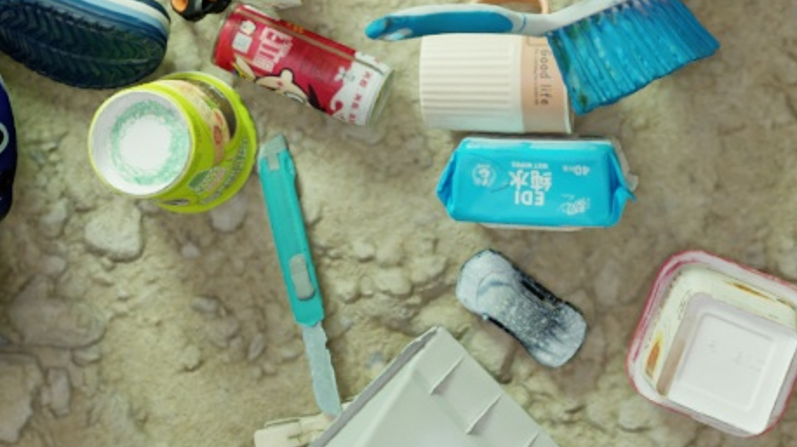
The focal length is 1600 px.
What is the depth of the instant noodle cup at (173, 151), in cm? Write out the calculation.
Edges: (87, 145), (259, 145)
True size parallel to the image plane ≈ 12.9 cm
Size in the image = 259 - 87 = 172 px
Depth = focal length * true size / size in the image = 1600 * 12.9 / 172 = 120.0 cm
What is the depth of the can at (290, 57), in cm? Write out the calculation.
Edges: (219, 30), (380, 99)
True size parallel to the image plane ≈ 13.3 cm
Size in the image = sqrt((380 - 219)^2 + (99 - 30)^2) = 175 px
Depth = focal length * true size / size in the image = 1600 * 13.3 / 175 = 121.6 cm
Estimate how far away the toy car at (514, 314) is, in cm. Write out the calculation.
Edges: (462, 266), (578, 350)
True size parallel to the image plane ≈ 10.6 cm
Size in the image = sqrt((578 - 462)^2 + (350 - 266)^2) = 143 px
Depth = focal length * true size / size in the image = 1600 * 10.6 / 143 = 118.6 cm
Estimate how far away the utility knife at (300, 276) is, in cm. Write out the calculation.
Edges: (270, 137), (330, 417)
True size parallel to the image plane ≈ 21.7 cm
Size in the image = sqrt((330 - 270)^2 + (417 - 137)^2) = 286 px
Depth = focal length * true size / size in the image = 1600 * 21.7 / 286 = 121.4 cm
